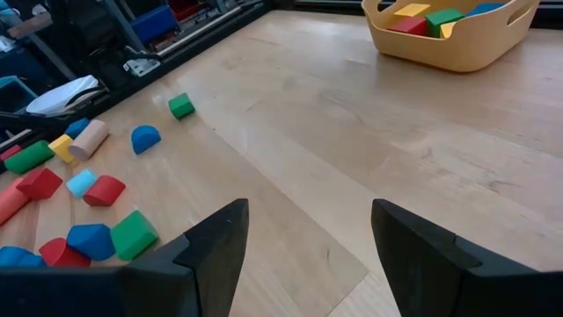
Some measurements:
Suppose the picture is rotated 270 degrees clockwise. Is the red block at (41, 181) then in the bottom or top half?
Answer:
Bottom.
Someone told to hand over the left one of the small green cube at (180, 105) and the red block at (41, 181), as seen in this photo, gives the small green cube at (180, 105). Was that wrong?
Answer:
Yes.
